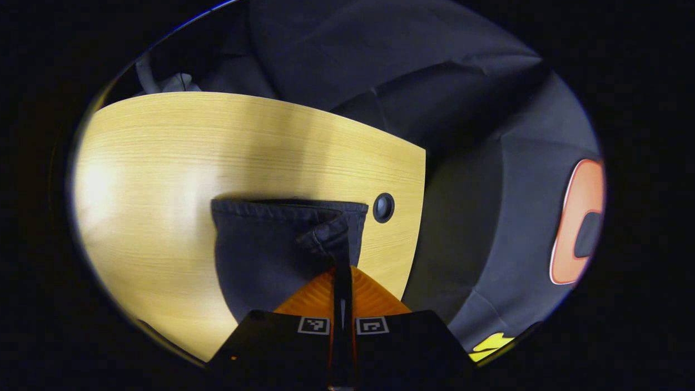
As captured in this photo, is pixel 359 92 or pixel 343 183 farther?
pixel 359 92

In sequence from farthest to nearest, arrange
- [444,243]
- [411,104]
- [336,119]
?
[411,104] > [444,243] > [336,119]

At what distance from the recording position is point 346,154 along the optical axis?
0.804ft

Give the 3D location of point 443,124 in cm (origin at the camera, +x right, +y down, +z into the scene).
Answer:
(24.3, -20.4, 37.2)

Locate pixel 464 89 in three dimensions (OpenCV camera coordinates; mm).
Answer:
(268, -277, 271)

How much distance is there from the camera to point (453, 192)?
31.7cm

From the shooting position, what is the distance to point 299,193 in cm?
21.0

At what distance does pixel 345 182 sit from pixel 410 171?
165mm

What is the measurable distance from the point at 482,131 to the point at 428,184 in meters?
0.186

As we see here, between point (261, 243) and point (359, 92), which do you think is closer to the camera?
point (261, 243)

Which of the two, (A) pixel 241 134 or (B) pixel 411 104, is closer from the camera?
(A) pixel 241 134

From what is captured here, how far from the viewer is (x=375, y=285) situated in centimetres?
10.8

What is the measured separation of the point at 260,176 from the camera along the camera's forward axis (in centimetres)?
17.9

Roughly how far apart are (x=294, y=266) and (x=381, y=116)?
21.69 inches

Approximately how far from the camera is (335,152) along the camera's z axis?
234 mm

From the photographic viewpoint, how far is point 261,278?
0.156 metres

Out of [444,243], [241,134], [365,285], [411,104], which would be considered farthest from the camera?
[411,104]

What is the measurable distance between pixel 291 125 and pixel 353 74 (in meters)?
0.398

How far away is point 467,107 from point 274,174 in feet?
1.344

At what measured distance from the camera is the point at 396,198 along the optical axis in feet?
1.071

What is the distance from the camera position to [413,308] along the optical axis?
354mm

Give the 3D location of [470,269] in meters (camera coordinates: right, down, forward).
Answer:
(0.235, 0.158, 0.251)

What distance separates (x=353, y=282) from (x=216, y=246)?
0.499ft
